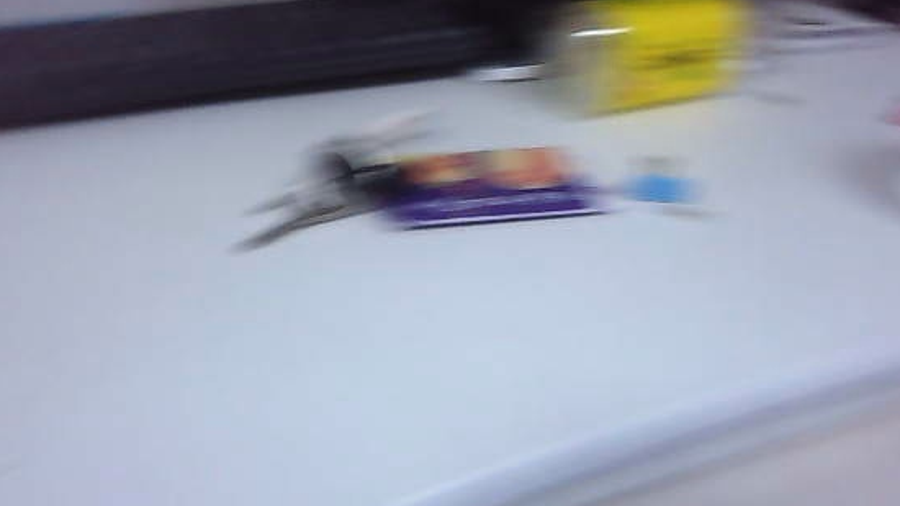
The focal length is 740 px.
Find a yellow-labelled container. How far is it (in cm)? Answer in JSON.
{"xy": [632, 51], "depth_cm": 41.7}
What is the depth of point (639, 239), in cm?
32.9
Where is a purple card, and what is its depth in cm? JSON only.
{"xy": [511, 182], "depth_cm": 36.0}
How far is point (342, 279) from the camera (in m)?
0.300
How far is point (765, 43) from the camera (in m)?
0.550
